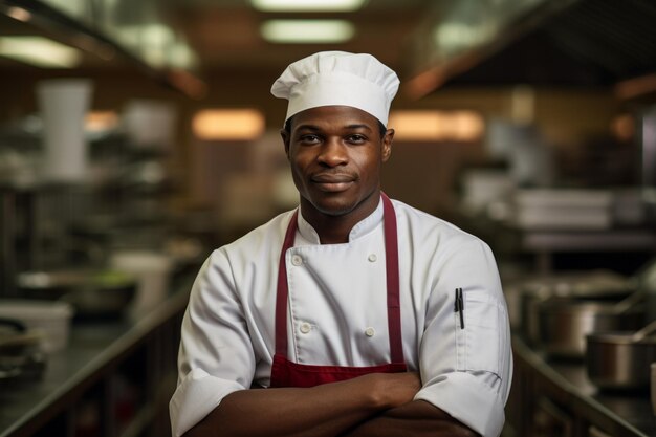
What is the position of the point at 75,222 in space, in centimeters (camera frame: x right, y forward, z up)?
(-163, 661, -3)

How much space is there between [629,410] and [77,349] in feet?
5.42

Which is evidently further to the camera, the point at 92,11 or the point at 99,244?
the point at 99,244

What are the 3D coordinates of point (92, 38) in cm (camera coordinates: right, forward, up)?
(-81, 353, 62)

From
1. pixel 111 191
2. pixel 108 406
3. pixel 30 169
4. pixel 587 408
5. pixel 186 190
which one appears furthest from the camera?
pixel 186 190

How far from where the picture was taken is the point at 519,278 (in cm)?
396

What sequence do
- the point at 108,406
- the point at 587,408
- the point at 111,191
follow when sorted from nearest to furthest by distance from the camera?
the point at 587,408, the point at 108,406, the point at 111,191

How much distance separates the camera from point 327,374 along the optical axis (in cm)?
168

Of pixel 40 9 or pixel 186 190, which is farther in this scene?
pixel 186 190

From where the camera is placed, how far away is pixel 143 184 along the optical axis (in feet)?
24.6

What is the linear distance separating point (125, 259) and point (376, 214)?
2863 mm

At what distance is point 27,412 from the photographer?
2.18 meters

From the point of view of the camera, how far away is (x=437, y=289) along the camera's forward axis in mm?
1663

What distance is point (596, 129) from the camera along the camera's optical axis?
529 inches

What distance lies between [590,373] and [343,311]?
94 cm

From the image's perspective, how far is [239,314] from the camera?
1.71m

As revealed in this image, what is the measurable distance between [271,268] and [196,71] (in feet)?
20.0

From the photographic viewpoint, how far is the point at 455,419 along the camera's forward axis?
1591 mm

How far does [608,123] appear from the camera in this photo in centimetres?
1364

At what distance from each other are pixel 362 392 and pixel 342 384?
0.12 ft

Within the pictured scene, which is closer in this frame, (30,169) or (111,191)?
(30,169)

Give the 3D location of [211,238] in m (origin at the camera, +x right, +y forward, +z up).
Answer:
(-1.02, 8.91, -0.17)

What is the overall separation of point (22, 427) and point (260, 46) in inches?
390
